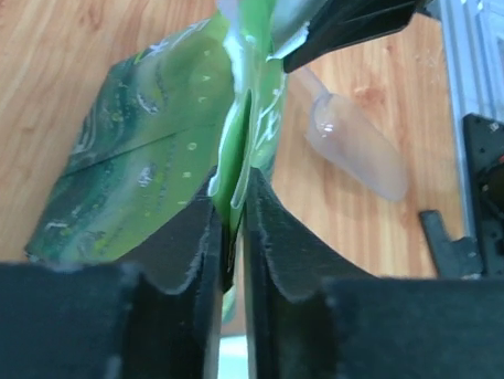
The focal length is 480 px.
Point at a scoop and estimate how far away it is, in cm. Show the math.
Position in the image: (345, 138)
Endpoints: (294, 96), (407, 181)
Apparent size = √((407 - 294)² + (181 - 96)²) = 141 px
Real size ≈ 15.1 cm
Depth = focal length × real size / apparent size = 480 × 15.1 / 141 = 51.4 cm
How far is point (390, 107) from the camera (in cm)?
55.0
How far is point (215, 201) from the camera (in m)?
0.114
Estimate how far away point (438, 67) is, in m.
0.608
